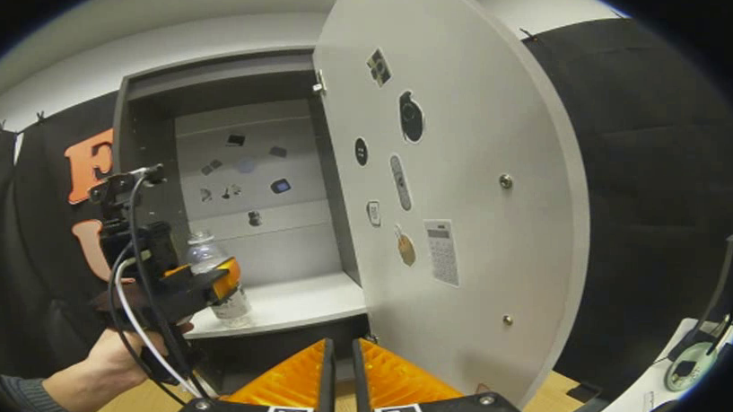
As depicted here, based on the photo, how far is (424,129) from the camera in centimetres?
19.8

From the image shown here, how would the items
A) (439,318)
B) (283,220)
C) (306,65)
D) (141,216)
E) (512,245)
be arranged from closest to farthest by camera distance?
1. (512,245)
2. (439,318)
3. (141,216)
4. (306,65)
5. (283,220)

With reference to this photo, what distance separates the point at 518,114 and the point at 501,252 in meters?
0.09

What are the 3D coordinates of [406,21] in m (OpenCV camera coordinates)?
(0.034, -0.156, 0.168)

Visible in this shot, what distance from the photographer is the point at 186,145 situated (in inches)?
25.94

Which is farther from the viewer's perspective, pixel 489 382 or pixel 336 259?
pixel 336 259

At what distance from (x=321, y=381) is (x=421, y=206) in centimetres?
17.1

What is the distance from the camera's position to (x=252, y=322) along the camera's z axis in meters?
0.45

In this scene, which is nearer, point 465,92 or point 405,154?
point 465,92

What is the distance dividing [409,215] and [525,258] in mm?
130

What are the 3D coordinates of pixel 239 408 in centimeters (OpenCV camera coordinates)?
(-3.5, 6.6, 5.5)

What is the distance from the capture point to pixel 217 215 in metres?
0.70

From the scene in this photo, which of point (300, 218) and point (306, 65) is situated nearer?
point (306, 65)

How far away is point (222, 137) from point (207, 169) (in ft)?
0.36

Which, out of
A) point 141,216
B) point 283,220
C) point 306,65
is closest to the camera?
point 141,216

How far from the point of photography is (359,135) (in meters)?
0.32

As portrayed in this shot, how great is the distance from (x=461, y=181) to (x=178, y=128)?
784 millimetres

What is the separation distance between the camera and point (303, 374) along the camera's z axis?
0.09 m

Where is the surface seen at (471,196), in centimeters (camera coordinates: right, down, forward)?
(6.4, -0.8, 16.5)

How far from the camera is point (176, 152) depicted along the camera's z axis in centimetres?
63.7

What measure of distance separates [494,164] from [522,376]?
148mm

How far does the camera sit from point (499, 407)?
0.182ft

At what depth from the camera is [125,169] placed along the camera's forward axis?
0.32 metres
